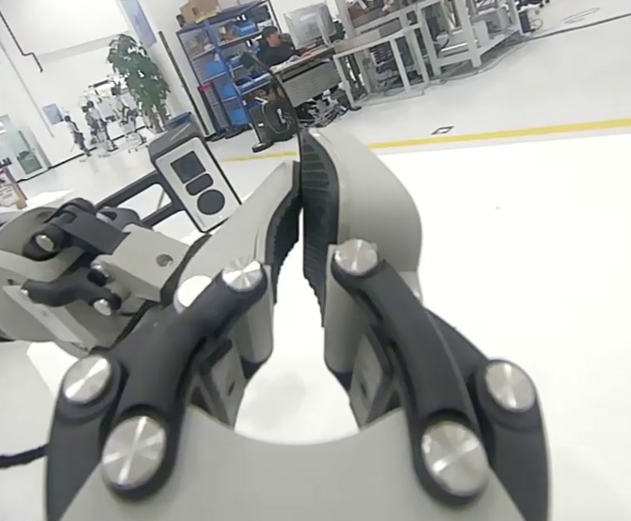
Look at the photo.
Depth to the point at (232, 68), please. Approximately 451.2cm.
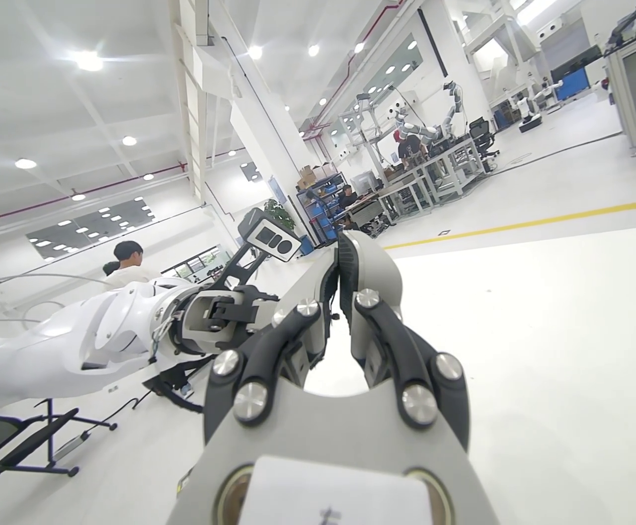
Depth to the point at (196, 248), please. Approximately 693.7cm.
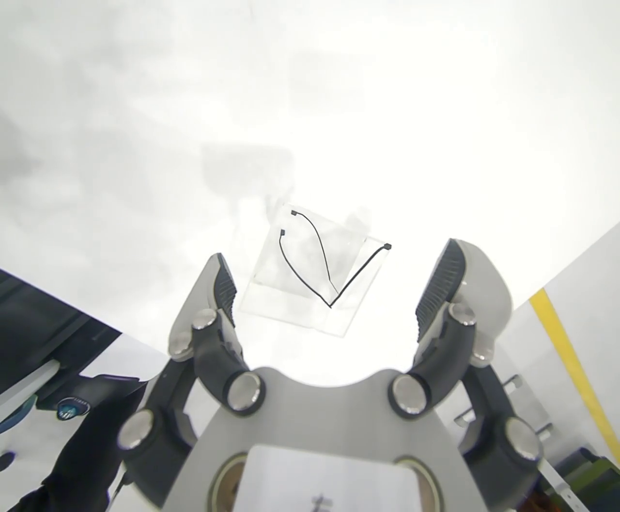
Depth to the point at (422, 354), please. Approximately 7.1cm.
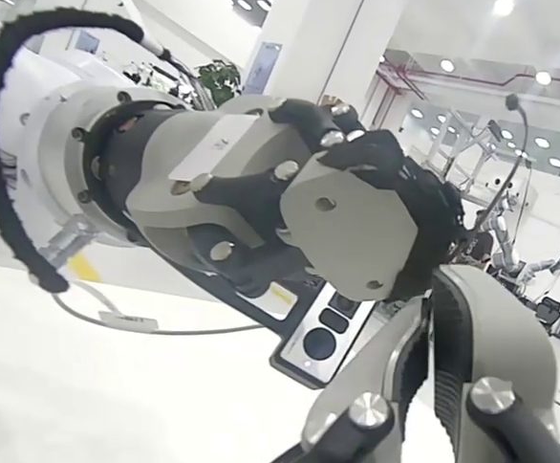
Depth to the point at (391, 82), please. Approximately 778.1cm.
